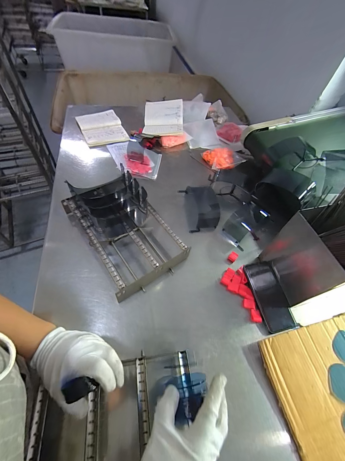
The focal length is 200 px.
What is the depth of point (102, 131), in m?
0.840
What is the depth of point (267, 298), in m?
0.494
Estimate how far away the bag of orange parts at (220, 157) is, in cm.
81.0
